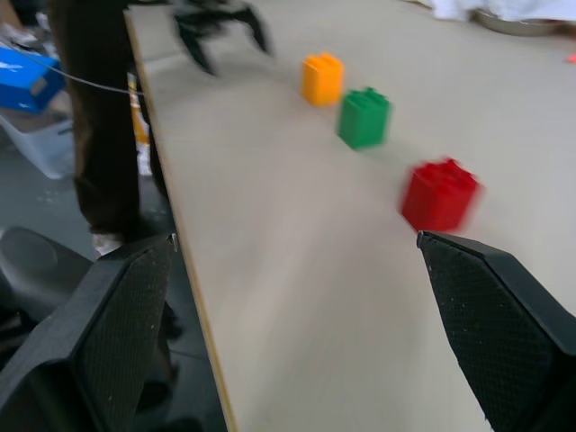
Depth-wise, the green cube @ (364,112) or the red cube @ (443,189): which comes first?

the red cube

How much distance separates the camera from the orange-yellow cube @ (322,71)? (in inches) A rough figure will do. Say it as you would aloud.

thirteen inches

